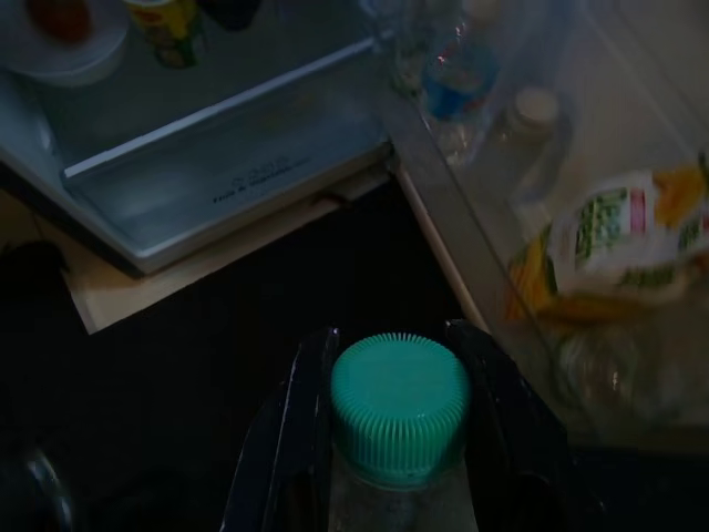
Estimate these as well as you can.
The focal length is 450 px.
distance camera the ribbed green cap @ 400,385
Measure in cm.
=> 8.6 cm, roughly.
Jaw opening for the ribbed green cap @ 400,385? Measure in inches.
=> That'd be about 1.0 in.
